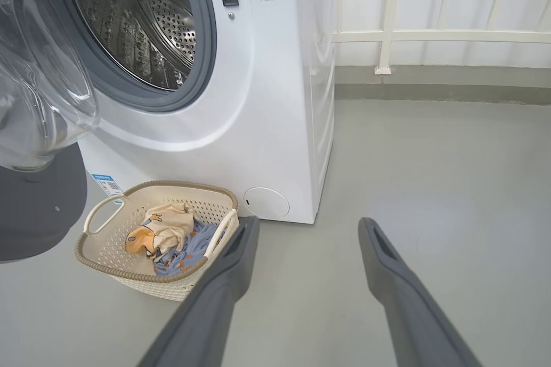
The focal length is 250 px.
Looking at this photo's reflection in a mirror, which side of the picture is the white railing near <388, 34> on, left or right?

left

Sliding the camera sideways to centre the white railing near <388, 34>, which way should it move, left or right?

right

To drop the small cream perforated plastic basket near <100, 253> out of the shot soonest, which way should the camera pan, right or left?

right

